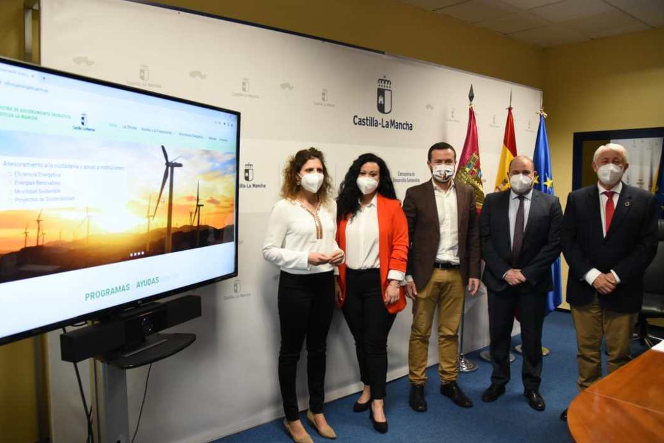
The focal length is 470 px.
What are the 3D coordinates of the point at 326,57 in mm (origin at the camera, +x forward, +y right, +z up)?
(3094, -41, 1099)

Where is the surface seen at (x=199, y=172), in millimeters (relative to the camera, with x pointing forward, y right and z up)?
(2075, -597, 222)

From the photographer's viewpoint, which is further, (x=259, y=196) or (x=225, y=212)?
(x=259, y=196)

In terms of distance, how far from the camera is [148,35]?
232 cm

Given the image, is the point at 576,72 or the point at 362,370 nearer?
the point at 362,370

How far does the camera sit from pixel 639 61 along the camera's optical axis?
5.04m

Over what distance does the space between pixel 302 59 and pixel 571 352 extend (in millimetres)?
3474

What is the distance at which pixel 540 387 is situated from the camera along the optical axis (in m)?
3.50

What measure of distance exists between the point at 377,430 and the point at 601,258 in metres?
1.67

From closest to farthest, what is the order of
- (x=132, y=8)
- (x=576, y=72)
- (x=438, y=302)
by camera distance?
(x=132, y=8) < (x=438, y=302) < (x=576, y=72)

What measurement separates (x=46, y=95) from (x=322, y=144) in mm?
1873

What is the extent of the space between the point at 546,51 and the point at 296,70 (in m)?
4.15

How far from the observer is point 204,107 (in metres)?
2.10

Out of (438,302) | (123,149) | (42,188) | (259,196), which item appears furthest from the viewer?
(438,302)

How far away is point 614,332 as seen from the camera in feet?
9.26

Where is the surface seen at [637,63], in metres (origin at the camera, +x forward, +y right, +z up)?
(5.06, 3.25, 1.69)

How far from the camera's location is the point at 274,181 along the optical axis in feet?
9.34

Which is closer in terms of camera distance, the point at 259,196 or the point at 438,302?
the point at 259,196

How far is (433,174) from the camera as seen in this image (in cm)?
315

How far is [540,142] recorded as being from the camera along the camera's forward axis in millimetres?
4396

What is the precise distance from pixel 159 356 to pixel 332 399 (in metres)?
1.79

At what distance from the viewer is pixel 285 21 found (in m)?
3.29

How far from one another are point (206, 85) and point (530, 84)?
442cm
